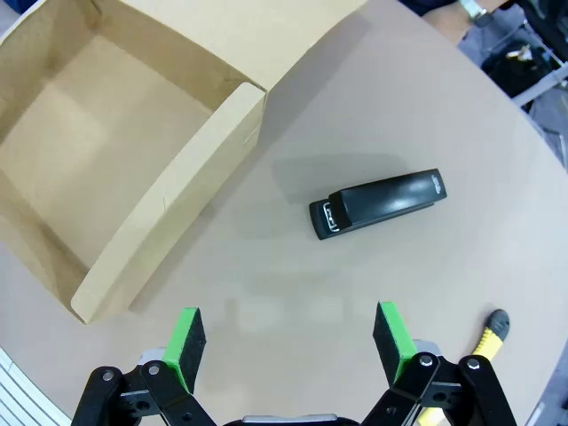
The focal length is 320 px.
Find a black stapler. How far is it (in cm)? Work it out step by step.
Pixel: (378, 204)
Edge pixels: (371, 182), (383, 220)
Size in pixels = sqrt((383 - 371)^2 + (220 - 182)^2) = 40 px
Physical size ≈ 3.0 cm
Depth = focal length * physical size / size in pixels = 320 * 3.0 / 40 = 24.0 cm
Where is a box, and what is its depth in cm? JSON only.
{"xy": [133, 178], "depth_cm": 25.3}
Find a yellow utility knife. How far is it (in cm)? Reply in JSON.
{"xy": [485, 343], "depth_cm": 26.7}
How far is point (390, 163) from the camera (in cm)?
29.0
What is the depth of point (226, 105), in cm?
18.3
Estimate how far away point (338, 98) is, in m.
0.29
